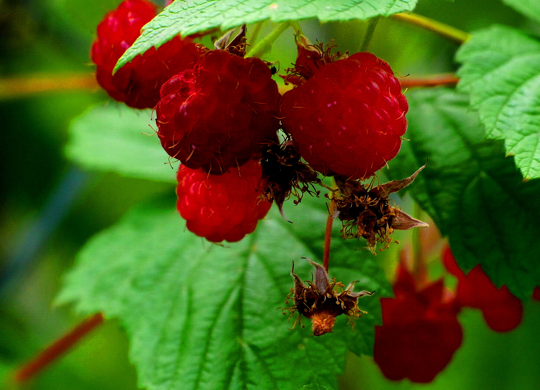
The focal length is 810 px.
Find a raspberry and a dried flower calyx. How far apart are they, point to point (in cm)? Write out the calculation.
Raspberry: at (345, 114), depth ≈ 9.2 cm
Dried flower calyx: at (371, 210), depth ≈ 9.2 cm
Difference in the image plane ≈ 1.1 cm
Depth difference = 9.2 − 9.2 = 0.0 cm
Straight-line distance = √(difference in the image plane² + depth difference²) = √(1.1² + 0.0²) = 1.1 cm
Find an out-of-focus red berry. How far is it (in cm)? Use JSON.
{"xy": [416, 330], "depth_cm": 12.1}
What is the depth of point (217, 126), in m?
0.092
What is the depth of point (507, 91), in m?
0.109
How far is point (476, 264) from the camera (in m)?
0.111
